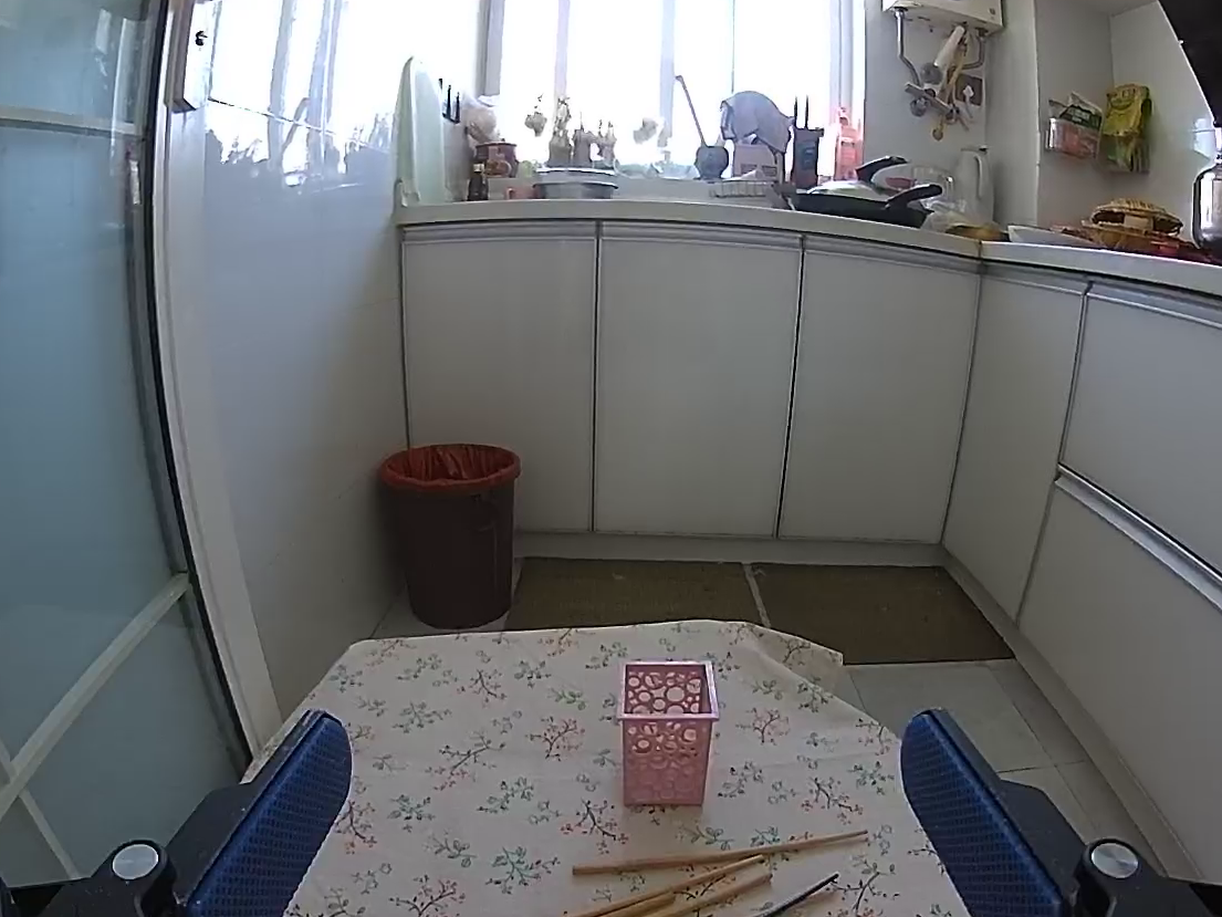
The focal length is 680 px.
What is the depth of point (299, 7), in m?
0.653
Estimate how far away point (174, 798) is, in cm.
45.6
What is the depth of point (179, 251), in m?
0.425
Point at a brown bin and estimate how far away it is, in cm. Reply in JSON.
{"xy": [448, 492], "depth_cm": 114.3}
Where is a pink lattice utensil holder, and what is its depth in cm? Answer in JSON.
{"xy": [669, 757], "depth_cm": 52.0}
